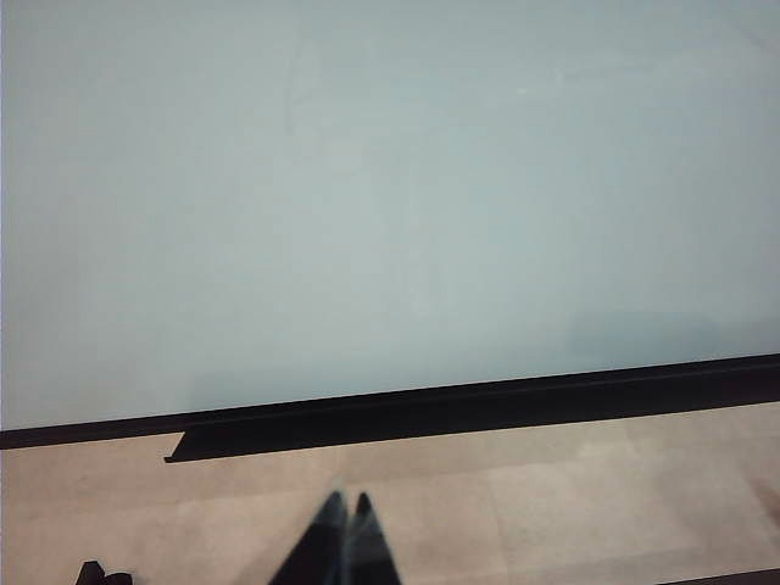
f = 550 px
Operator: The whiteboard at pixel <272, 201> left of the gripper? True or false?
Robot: True.
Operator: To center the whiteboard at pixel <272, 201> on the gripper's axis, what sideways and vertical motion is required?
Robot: Left 95 millimeters, down 69 millimeters.
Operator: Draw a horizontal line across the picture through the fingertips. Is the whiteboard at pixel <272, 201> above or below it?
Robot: Above.
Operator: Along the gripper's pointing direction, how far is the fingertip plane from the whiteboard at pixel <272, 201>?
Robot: Around 352 millimeters.
